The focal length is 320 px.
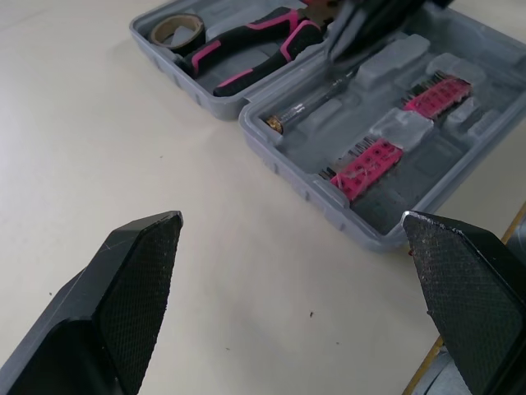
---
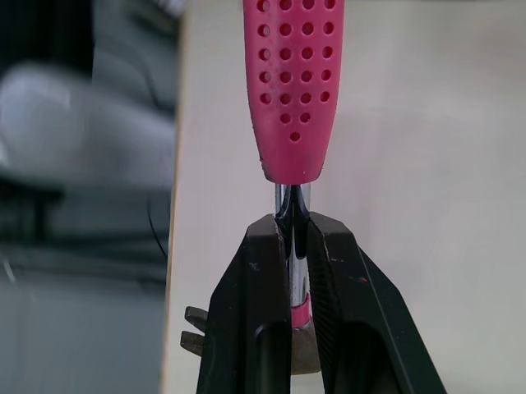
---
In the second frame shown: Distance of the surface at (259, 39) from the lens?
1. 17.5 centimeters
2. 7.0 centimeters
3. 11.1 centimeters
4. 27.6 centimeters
2
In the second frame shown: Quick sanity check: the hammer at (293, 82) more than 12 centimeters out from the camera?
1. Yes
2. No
2
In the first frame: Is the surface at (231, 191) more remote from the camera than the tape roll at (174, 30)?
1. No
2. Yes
1
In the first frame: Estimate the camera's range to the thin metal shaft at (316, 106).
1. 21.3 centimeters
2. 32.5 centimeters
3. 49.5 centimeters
1
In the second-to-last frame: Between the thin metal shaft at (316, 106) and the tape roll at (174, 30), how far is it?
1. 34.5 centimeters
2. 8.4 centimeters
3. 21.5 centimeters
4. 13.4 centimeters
4
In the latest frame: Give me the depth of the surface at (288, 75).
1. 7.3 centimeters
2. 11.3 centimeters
1
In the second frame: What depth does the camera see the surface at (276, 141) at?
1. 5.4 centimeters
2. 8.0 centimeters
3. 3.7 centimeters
2
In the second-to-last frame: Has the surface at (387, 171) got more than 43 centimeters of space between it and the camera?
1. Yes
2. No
2
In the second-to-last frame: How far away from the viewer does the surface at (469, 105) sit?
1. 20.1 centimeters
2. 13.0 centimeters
1
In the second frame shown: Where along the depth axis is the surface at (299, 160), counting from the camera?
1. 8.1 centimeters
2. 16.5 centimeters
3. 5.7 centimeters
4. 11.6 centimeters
1
